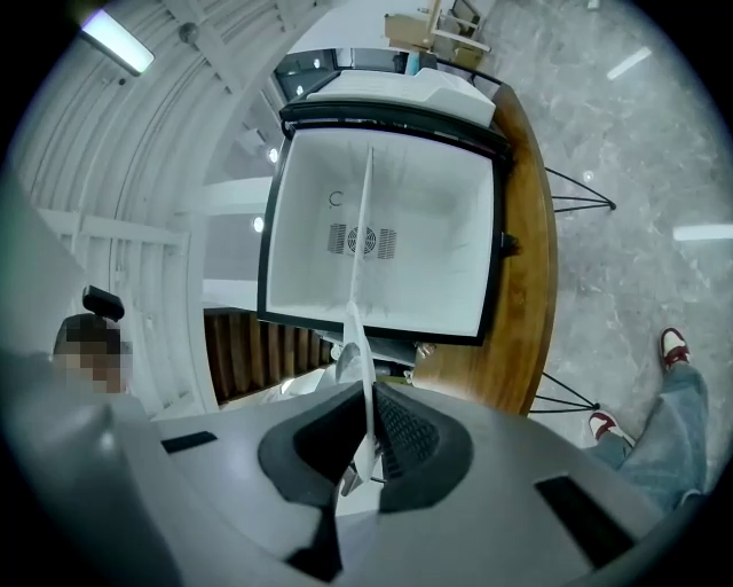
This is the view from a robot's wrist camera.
Pixel (301, 357) is how far from the camera?
1. 315.3 centimeters
2. 877.3 centimeters
3. 526.0 centimeters
4. 1463.5 centimeters
1
Judging by depth only, is pixel (284, 306) nearer to the viewer than pixel (289, 336)?
1. No
2. Yes
2
What distance separates pixel (284, 310) from the camera?
1. 17.1 centimeters
2. 121.0 centimeters
3. 63.0 centimeters
4. 32.8 centimeters
4
For pixel (305, 157) and pixel (267, 361), whose distance to the camera is larger?
1. pixel (305, 157)
2. pixel (267, 361)
2
I want to know how far pixel (480, 358) is from the camera.
1. 27.4 centimeters
2. 12.7 centimeters
3. 40.2 centimeters
4. 18.7 centimeters
3
